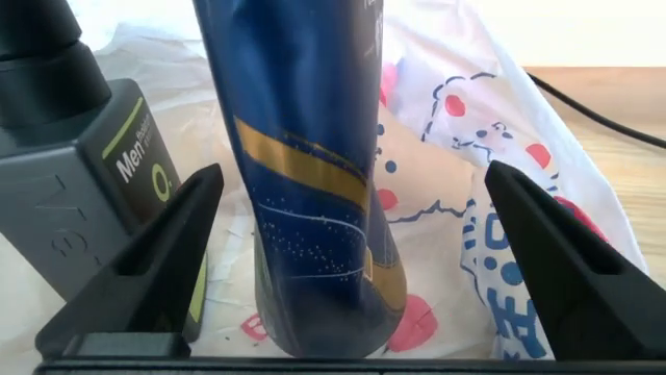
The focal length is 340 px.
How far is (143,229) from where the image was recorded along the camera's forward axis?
8.6cm

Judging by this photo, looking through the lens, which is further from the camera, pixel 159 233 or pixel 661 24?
pixel 661 24

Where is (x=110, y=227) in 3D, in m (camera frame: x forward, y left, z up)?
(0.101, 0.066, -0.012)

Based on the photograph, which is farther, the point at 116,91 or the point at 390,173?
the point at 390,173

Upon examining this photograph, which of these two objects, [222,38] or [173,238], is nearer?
[222,38]

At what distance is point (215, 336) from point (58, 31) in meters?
0.12

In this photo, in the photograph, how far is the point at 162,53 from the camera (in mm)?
170

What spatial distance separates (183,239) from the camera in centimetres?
9.0

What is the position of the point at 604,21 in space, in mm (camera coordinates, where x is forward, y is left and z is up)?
(322, -264, 160)

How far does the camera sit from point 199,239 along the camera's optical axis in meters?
0.10

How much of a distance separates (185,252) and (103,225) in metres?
0.03

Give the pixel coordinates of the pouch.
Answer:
(302, 178)

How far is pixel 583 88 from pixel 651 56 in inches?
4.31

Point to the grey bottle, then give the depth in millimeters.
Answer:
[72, 188], 91 millimeters

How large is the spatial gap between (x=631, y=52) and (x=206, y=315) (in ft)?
1.44

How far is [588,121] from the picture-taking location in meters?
0.25

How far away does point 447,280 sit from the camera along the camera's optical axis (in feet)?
0.47

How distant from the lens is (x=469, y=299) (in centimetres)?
13.7

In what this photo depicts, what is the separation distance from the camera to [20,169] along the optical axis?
84mm
